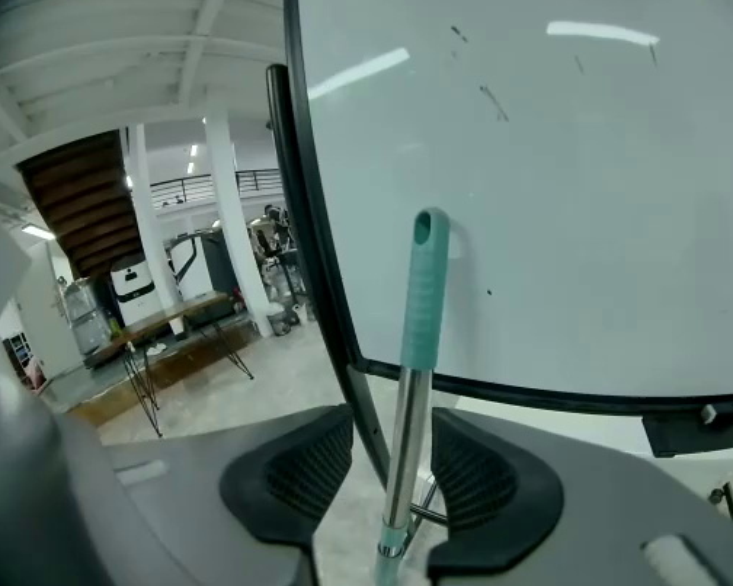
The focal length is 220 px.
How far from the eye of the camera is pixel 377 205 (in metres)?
0.148

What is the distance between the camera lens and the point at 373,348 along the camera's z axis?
0.207 metres

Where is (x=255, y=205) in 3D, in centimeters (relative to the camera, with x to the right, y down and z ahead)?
(-402.4, -310.7, 732.4)

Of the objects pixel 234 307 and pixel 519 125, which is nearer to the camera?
pixel 519 125

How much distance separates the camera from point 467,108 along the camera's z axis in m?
0.093

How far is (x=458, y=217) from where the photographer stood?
0.119 meters

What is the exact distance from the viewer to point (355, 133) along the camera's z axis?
13.8cm

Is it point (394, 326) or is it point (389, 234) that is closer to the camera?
point (389, 234)

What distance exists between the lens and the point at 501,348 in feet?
0.427

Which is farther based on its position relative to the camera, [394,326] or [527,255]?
[394,326]

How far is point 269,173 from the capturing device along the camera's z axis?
7321mm

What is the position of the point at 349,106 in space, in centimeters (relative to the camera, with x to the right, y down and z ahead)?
(-1.5, -13.3, 13.2)

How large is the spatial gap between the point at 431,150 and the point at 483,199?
0.141ft

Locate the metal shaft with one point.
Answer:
[403, 445]

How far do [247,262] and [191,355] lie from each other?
1.119m

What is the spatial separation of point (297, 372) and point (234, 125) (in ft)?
27.201

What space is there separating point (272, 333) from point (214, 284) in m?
0.905

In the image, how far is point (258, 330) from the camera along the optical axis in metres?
2.405
